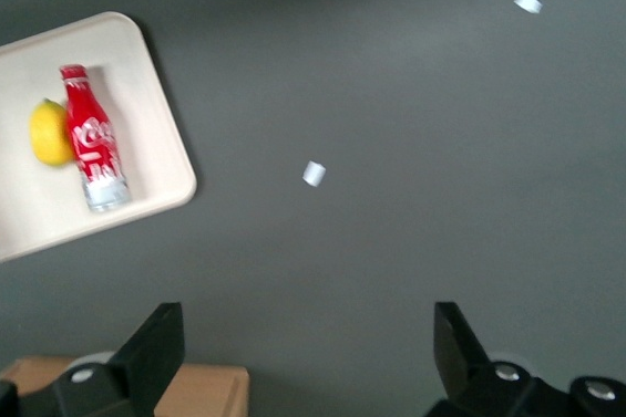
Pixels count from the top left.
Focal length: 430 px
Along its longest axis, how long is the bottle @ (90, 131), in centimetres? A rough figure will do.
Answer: 19 cm
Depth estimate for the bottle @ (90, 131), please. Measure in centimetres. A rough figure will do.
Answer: 54 cm
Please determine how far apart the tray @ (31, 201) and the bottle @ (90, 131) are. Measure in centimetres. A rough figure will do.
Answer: 16 cm
